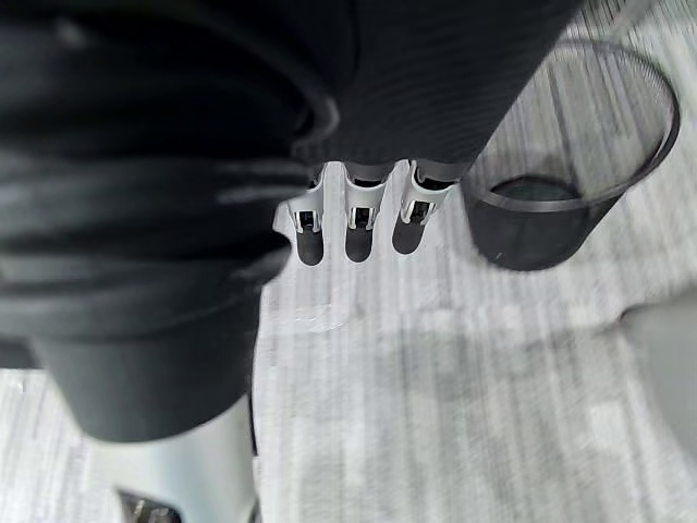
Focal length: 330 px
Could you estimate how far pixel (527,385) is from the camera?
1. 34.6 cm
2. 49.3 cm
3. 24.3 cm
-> 2. 49.3 cm
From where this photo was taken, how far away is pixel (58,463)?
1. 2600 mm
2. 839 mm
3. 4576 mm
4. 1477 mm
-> 2. 839 mm
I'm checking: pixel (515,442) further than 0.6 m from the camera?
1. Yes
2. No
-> 2. No
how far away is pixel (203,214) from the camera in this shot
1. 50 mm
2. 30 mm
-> 1. 50 mm
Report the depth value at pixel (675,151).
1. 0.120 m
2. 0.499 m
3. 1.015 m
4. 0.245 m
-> 2. 0.499 m
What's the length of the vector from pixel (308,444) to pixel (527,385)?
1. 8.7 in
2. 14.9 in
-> 2. 14.9 in
